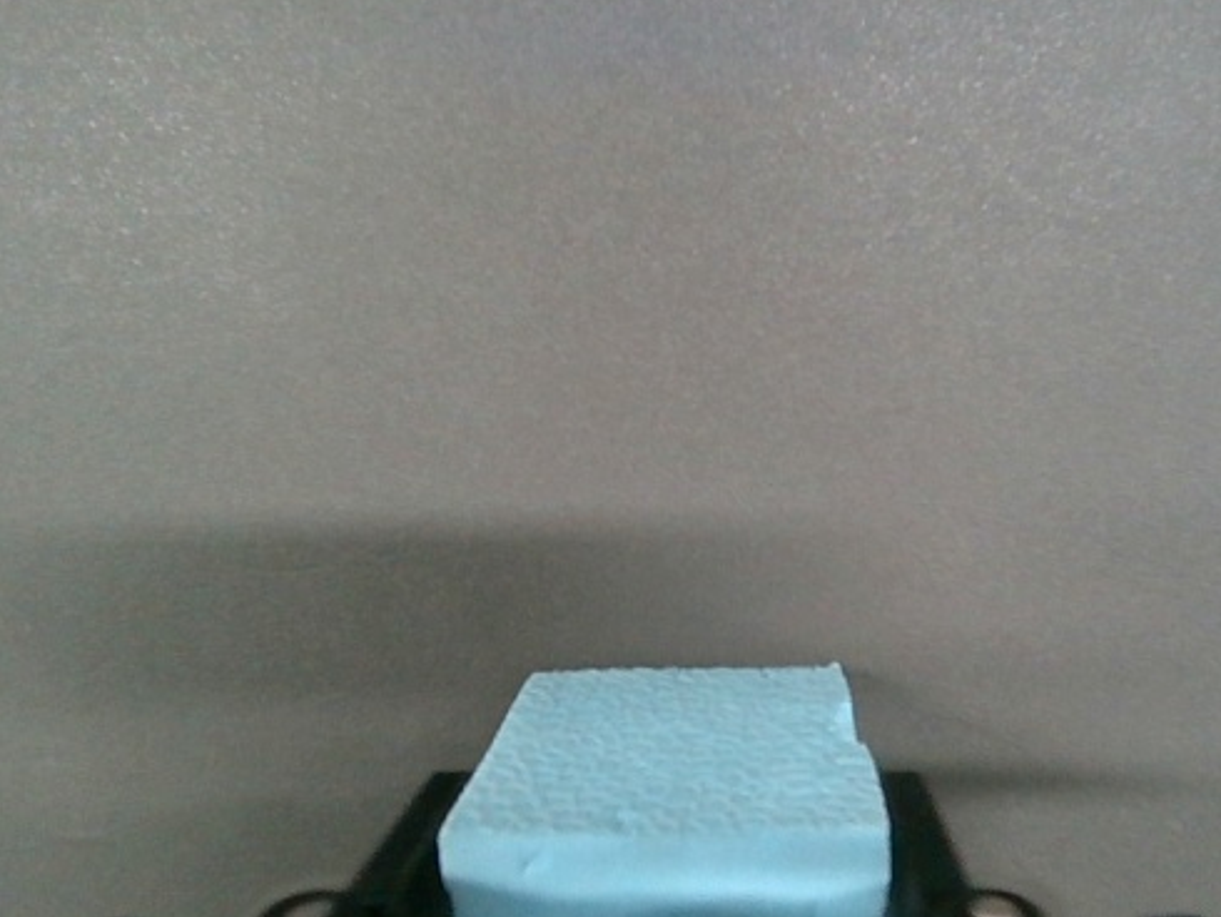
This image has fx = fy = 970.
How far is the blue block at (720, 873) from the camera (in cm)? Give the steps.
Physical size ≈ 5.8 cm
Edges: (445, 880), (891, 870)
Apparent size = √((891 − 445)² + (880 − 870)²) = 446 px
Depth = focal length × physical size / apparent size = 970 × 5.8 / 446 = 12.6 cm
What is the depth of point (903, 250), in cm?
16.8
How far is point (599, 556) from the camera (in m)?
0.176
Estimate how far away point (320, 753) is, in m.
0.182
